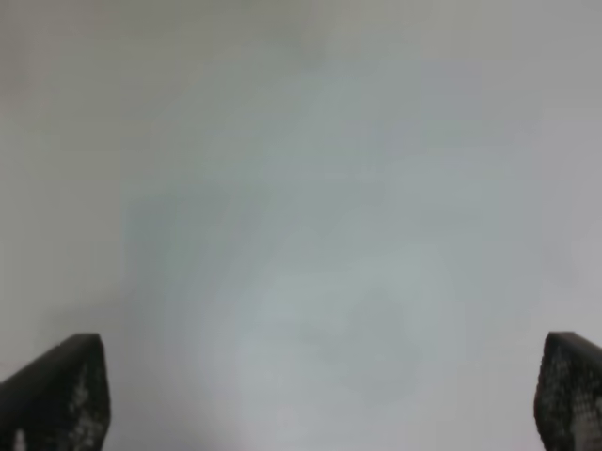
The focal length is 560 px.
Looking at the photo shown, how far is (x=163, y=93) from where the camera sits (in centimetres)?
19.3

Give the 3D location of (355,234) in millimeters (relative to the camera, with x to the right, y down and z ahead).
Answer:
(22, 2, 223)

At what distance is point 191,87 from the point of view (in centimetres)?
19.3

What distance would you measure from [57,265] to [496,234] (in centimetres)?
17.1

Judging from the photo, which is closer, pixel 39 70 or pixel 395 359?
pixel 39 70

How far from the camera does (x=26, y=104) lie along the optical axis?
0.188 m

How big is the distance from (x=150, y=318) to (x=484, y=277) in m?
0.138

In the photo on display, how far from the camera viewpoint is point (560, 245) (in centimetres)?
23.9

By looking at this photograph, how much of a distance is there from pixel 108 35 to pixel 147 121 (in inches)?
1.16

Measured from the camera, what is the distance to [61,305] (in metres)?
0.216

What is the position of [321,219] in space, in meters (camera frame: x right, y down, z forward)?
(0.009, -0.004, 0.218)

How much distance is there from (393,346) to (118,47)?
0.159 m

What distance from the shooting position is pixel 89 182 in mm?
200

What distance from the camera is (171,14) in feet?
0.605

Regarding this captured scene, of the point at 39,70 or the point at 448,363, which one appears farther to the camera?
the point at 448,363

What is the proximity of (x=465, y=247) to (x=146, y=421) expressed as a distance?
0.495 feet

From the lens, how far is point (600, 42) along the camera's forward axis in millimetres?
208

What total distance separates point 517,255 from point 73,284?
0.581 feet

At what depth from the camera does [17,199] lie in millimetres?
199

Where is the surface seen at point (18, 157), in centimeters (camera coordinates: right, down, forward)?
(-9.5, -2.4, 19.4)
